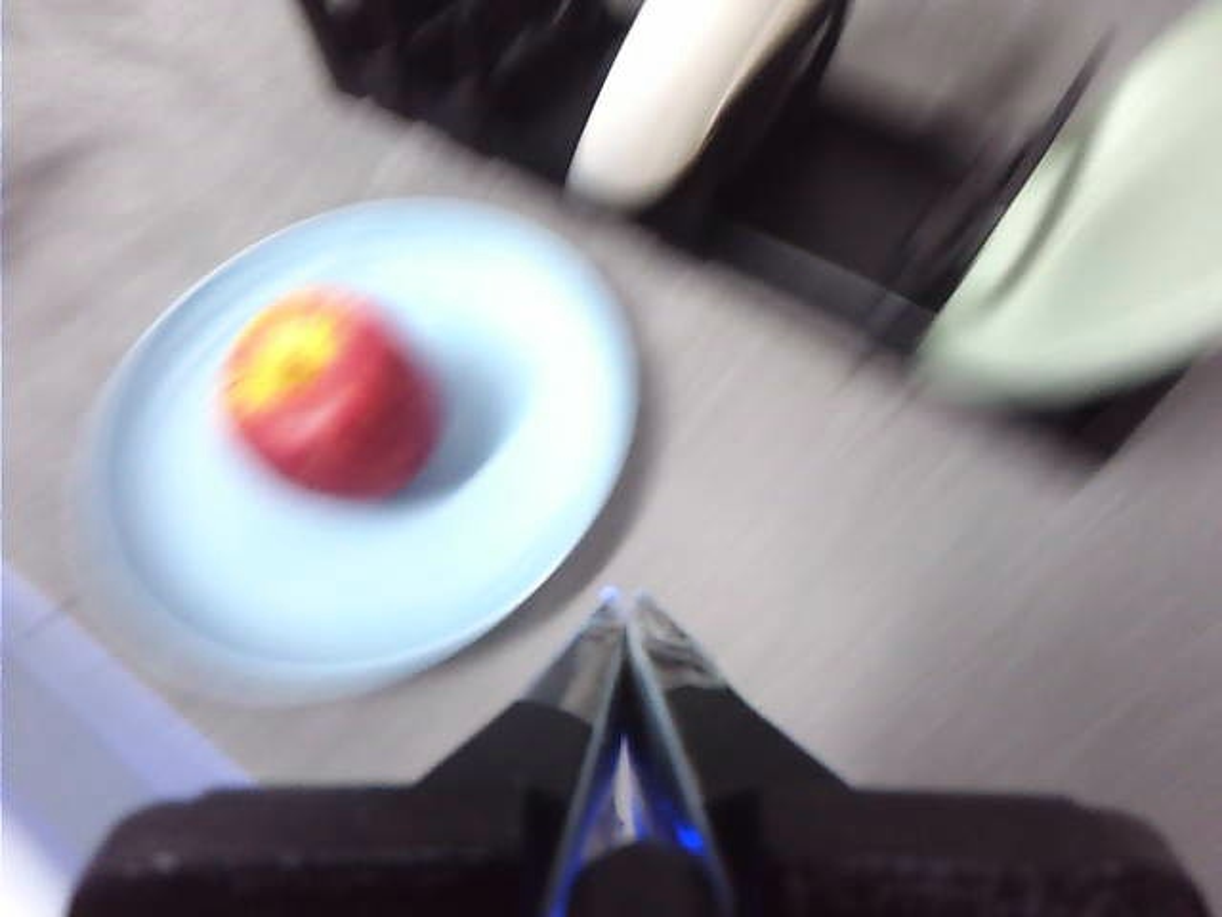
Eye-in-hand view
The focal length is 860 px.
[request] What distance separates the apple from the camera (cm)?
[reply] 27.2 cm
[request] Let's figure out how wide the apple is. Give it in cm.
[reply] 5.7 cm
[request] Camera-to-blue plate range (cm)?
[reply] 31.0 cm
